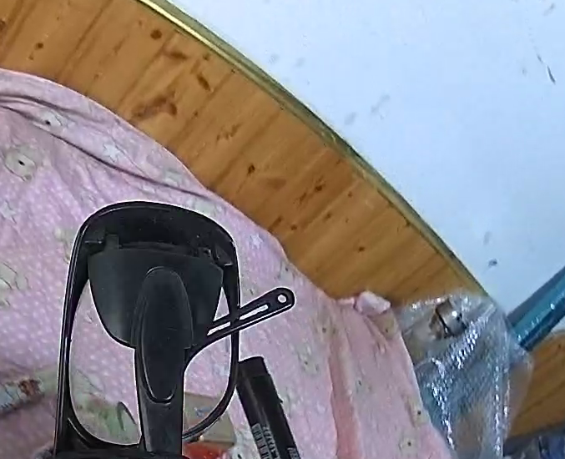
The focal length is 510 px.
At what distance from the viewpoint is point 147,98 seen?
653 mm

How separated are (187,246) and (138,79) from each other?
0.555 meters

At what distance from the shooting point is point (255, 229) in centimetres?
77.7

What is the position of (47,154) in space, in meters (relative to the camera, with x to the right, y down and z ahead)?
(-0.263, -0.095, 0.545)

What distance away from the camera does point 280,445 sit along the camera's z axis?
168 millimetres

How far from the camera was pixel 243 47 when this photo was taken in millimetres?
659

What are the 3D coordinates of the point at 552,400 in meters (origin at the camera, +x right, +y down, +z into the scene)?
(1.031, 0.546, 1.641)

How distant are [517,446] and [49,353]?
194.8 centimetres

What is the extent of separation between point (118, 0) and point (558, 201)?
0.932 meters

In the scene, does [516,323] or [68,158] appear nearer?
[68,158]

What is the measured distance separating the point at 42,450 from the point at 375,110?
661mm

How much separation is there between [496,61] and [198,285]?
80.6 centimetres

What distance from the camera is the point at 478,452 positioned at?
3.215 ft

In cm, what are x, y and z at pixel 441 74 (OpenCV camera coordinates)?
(25.8, -24.9, 76.4)

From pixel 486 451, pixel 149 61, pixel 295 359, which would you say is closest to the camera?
pixel 149 61

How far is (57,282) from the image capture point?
431 millimetres

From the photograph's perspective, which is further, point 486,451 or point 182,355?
point 486,451

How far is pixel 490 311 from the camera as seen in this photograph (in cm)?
110.6

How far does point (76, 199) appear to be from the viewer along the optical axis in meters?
0.540

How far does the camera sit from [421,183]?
2.911 feet

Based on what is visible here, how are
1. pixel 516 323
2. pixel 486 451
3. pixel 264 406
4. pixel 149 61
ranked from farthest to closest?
pixel 516 323 > pixel 486 451 > pixel 149 61 > pixel 264 406

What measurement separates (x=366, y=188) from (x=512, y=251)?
44.8 centimetres

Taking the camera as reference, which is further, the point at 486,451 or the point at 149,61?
the point at 486,451
